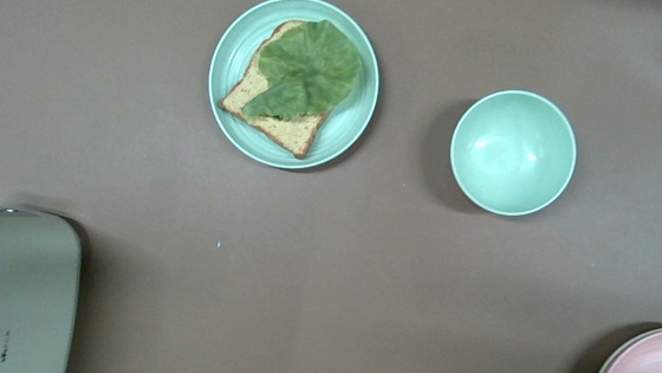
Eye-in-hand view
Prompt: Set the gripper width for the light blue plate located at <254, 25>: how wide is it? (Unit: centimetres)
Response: About 19.8 cm

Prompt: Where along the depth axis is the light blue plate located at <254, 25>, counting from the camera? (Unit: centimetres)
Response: About 54.3 cm

